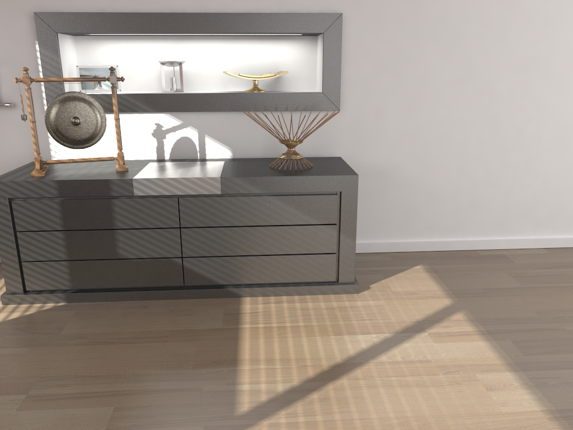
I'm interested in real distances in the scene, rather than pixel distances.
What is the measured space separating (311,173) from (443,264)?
1.04 metres

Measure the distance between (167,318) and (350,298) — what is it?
0.88 meters

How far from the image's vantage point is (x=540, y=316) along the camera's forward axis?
2.27 meters

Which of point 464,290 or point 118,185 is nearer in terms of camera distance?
point 118,185

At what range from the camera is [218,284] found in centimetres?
248

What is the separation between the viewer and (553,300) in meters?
2.42

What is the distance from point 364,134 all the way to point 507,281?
112cm

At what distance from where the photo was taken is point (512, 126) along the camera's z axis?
2.90 meters

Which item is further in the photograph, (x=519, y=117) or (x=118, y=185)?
(x=519, y=117)

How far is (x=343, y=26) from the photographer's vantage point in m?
2.68

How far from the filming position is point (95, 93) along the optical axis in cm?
276

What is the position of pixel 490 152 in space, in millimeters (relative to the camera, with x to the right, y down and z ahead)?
(1207, -369, 2937)

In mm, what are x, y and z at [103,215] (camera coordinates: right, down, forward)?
(-857, 1, 2320)

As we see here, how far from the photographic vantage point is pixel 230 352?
1989 mm

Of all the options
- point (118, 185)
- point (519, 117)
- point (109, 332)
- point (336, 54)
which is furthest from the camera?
point (519, 117)

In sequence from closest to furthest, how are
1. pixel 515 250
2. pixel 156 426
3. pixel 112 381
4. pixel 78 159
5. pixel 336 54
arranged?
pixel 156 426, pixel 112 381, pixel 78 159, pixel 336 54, pixel 515 250

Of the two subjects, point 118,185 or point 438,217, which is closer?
point 118,185

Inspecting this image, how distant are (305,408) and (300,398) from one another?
0.06 meters

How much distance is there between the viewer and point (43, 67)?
2624 mm

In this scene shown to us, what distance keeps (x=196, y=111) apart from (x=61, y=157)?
80 centimetres

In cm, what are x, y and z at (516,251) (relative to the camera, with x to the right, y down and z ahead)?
(142, 23, 306)

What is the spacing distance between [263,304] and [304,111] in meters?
1.11

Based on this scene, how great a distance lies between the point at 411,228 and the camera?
3.04 m
